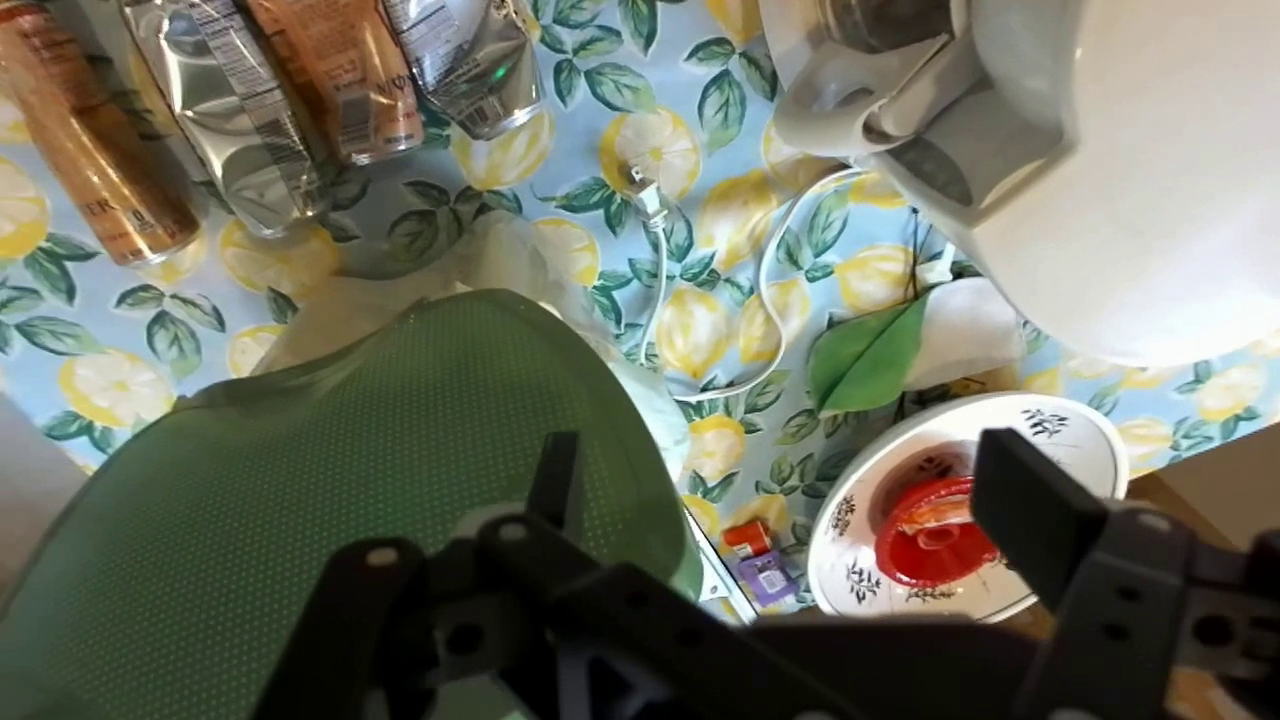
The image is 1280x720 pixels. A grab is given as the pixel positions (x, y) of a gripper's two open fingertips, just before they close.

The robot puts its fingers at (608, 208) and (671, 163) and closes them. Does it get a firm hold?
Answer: Yes

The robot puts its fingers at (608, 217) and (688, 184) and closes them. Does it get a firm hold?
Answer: Yes

